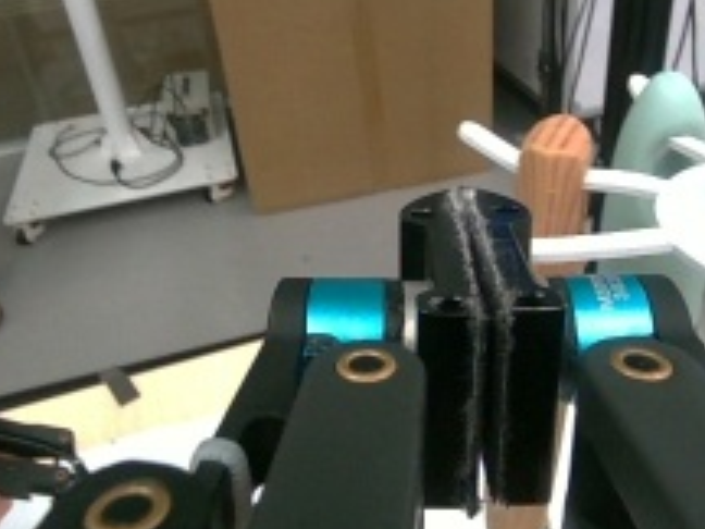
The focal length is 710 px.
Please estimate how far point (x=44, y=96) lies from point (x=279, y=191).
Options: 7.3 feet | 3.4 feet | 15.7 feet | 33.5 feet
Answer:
3.4 feet
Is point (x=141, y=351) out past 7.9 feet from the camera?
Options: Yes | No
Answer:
No
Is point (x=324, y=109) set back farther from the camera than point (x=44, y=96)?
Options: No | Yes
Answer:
No
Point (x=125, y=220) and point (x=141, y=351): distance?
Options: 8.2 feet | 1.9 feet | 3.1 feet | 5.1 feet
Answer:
1.9 feet
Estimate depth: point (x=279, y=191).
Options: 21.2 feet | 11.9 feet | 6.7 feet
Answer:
6.7 feet
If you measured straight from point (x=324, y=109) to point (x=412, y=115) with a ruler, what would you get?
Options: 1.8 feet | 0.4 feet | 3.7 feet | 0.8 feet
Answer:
0.8 feet
